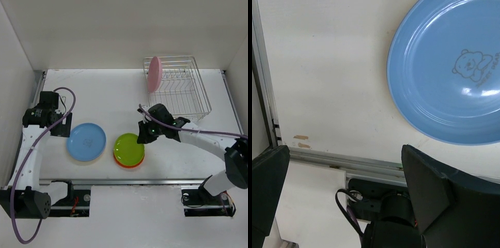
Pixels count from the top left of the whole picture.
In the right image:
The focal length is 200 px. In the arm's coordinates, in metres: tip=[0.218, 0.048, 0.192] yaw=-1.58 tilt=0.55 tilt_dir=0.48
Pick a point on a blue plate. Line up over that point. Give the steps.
Blue plate: pixel (459, 77)
Where the gripper would land: (380, 92)
Offset right in the image ≈ 0.103 m
Offset up in the image ≈ 0.028 m
Image right, in the arm's axes = (cos(yaw), sin(yaw)) = (cos(-1.58), sin(-1.58)) = (-0.009, -1.000)
Image up, in the arm's axes = (-sin(yaw), cos(yaw)) = (1.000, -0.009)
Move = offset right × image right + offset up × image up = 0.103 × (-0.009, -1.000) + 0.028 × (1.000, -0.009) = (0.027, -0.103) m
Target = tip + move = (0.218, 0.048) + (0.027, -0.103) = (0.245, -0.055) m
Distance to move = √(0.027² + (-0.103)²) = 0.106 m
Lined up to begin with (within 0.02 m)? 0.106 ≥ 0.02, so no
